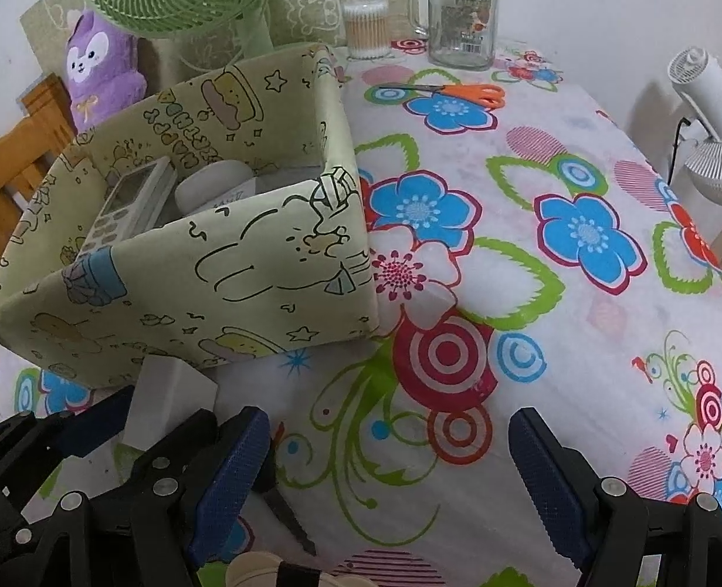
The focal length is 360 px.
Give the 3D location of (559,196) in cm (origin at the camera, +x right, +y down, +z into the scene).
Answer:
(13.7, -7.0, 21.8)

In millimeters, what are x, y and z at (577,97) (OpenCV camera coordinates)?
(229, -220, 300)

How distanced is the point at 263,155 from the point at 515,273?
182 millimetres

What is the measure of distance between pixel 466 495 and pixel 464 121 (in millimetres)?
279

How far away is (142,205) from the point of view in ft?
0.604

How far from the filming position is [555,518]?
0.223 ft

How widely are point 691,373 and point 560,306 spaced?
0.314 ft

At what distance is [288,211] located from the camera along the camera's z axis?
100 millimetres

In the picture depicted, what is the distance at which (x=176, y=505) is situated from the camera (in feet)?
0.214

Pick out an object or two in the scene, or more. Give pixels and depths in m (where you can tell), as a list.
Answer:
- glass mug jar [462,13]
- purple plush [98,66]
- box [186,289]: 0.115 m
- cotton swab tub [367,26]: 0.346 m

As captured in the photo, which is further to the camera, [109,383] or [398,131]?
[398,131]

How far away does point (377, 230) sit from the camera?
0.218 meters

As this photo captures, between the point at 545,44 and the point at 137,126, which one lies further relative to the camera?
the point at 545,44

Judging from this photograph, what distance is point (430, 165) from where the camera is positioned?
246 millimetres

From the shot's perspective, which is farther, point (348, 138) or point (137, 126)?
point (137, 126)

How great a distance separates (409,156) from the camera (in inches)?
10.05

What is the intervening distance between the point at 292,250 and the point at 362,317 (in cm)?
5.4

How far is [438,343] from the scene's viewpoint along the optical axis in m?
0.173
